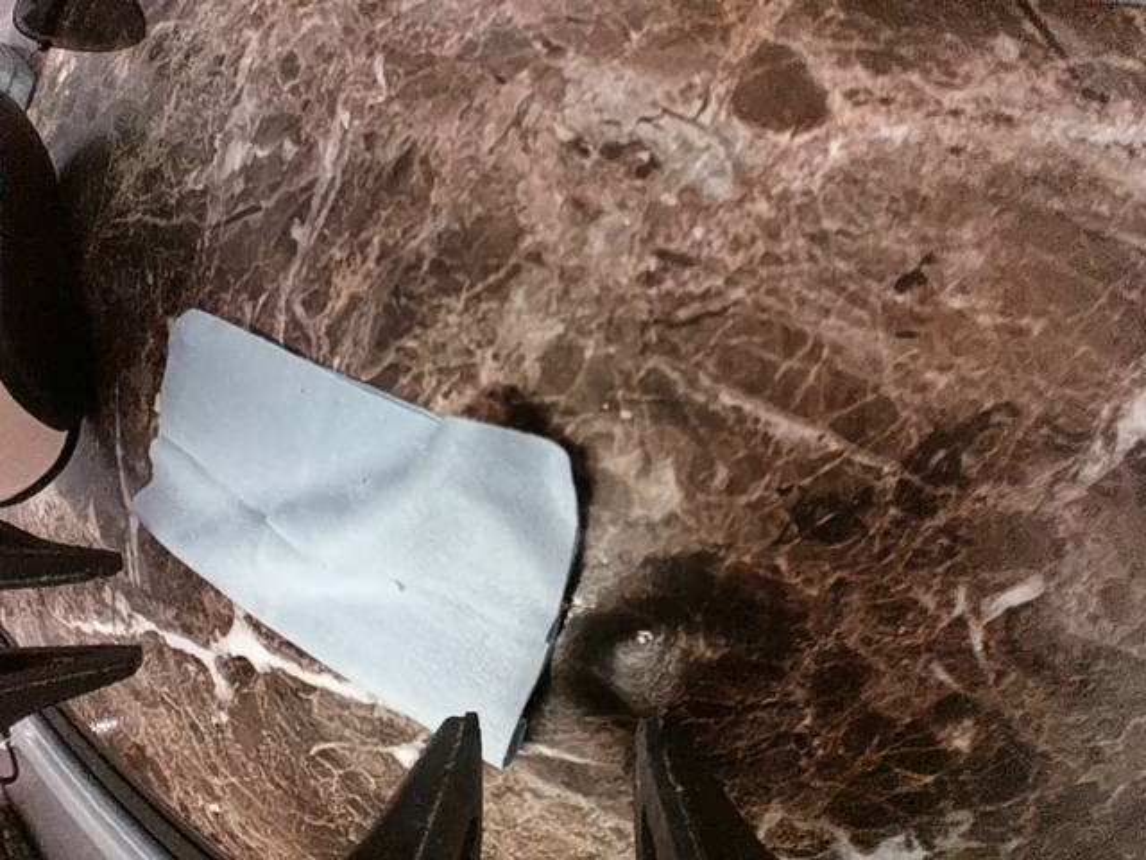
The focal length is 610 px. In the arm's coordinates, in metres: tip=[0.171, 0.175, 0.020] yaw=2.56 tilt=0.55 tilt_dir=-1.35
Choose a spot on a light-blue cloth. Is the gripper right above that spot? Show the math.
Light-blue cloth: pixel (400, 538)
Where the gripper would land: (588, 706)
Error right in the image: about -0.038 m
Error up in the image: about 0.029 m
Image right, in the arm's axes = (cos(yaw), sin(yaw)) = (cos(2.56), sin(2.56)) = (-0.836, 0.549)
Image up, in the arm's axes = (-sin(yaw), cos(yaw)) = (-0.549, -0.836)
Move = error right * image right + error up * image up = -0.038 * (-0.836, 0.549) + 0.029 * (-0.549, -0.836) = (0.016, -0.045) m
Target = tip + move = (0.171, 0.175) + (0.016, -0.045) = (0.187, 0.130) m
Length of the move = sqrt(0.016^2 + (-0.045)^2) = 0.048 m
Lined up (within 0.02 m)? 0.048 >= 0.02, so no
